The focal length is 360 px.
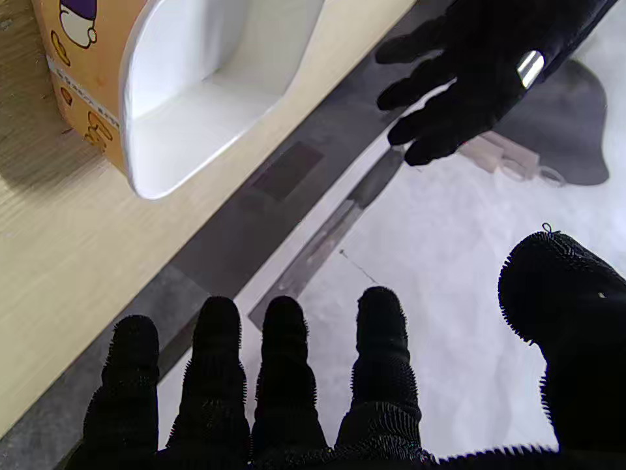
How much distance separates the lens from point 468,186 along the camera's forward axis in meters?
0.65

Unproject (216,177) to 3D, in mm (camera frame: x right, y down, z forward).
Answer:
(-114, -67, 414)

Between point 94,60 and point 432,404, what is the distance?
1.556 feet

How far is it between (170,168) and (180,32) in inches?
3.09

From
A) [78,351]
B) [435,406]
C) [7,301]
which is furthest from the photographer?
[435,406]

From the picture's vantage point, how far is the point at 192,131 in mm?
243

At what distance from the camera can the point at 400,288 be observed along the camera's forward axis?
1.674 ft

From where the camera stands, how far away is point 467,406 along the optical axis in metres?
0.45

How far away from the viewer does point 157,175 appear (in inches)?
7.98

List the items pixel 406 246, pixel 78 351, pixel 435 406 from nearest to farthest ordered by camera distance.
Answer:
pixel 78 351 → pixel 435 406 → pixel 406 246

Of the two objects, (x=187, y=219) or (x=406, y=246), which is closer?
(x=187, y=219)

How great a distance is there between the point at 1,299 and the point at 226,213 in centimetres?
31.8

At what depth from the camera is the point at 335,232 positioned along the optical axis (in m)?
0.53

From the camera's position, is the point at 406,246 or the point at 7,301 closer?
the point at 7,301

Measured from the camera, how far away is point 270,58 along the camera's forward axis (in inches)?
10.62

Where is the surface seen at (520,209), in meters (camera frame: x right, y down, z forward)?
(0.366, -0.045, 0.651)

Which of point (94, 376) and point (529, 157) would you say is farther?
point (529, 157)

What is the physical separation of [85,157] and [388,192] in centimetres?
47.0

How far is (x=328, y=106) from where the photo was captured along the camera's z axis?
0.67 meters

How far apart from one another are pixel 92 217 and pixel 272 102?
16.0 cm

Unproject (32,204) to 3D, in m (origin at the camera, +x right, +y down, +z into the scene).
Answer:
(-0.152, -0.016, 0.184)

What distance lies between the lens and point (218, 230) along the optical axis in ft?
1.62

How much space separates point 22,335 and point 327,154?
0.48m
